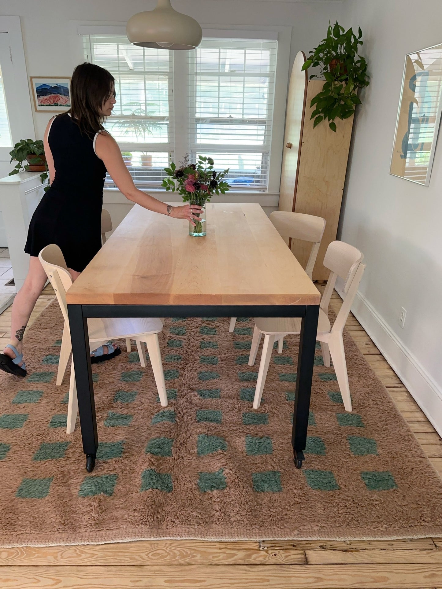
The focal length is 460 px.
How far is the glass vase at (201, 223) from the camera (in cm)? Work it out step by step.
Opposite edges: (197, 200), (197, 237)
Physical size ≈ 19.0 cm
Size in the image = 237 - 200 = 37 px
Distance = focal length · physical size / size in the image = 460 · 19.0 / 37 = 236.2 cm
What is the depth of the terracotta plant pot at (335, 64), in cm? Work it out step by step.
Opposite edges: (329, 67), (346, 67)
Physical size ≈ 13.2 cm
Size in the image = 346 - 329 = 17 px
Distance = focal length · physical size / size in the image = 460 · 13.2 / 17 = 357.2 cm
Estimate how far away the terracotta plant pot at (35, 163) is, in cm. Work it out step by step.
Opposite edges: (27, 163), (46, 163)
Physical size ≈ 16.1 cm
Size in the image = 46 - 27 = 19 px
Distance = focal length · physical size / size in the image = 460 · 16.1 / 19 = 389.8 cm
